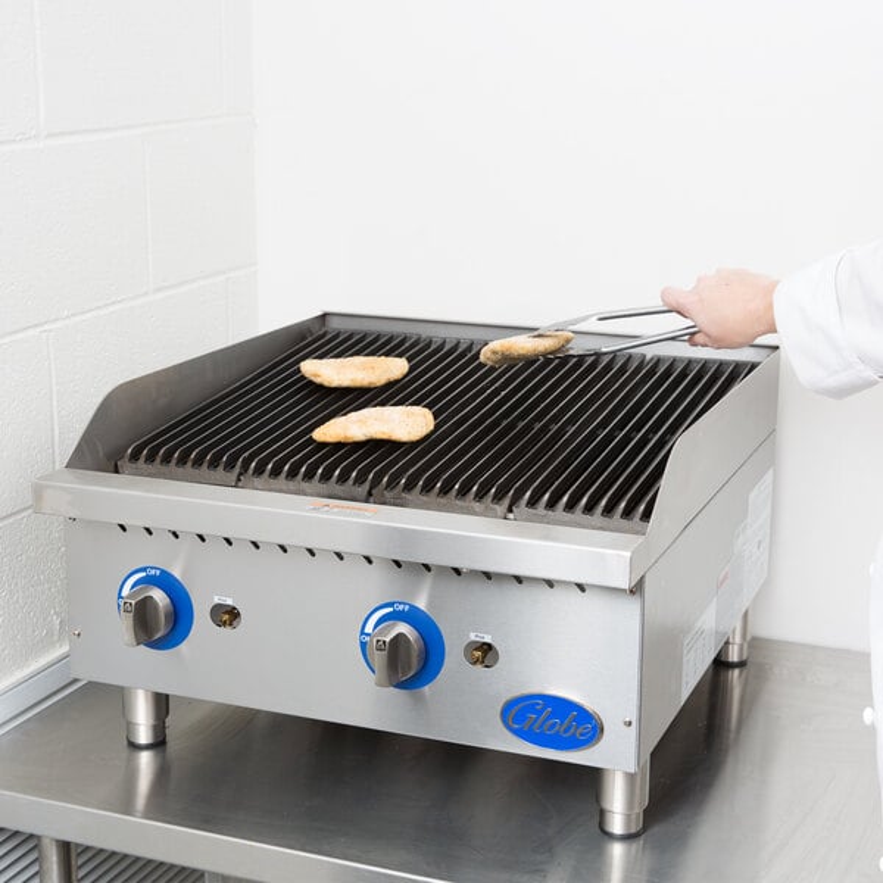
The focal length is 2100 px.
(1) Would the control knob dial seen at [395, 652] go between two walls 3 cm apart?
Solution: no
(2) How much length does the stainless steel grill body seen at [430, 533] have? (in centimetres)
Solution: around 72.6 cm
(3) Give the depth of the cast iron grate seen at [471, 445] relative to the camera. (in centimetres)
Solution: around 223.6 cm
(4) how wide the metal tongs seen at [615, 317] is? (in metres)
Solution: around 0.048 m
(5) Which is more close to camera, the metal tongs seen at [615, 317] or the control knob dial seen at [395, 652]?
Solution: the control knob dial
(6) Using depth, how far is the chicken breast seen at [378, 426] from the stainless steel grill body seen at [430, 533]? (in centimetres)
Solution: around 27.8 cm
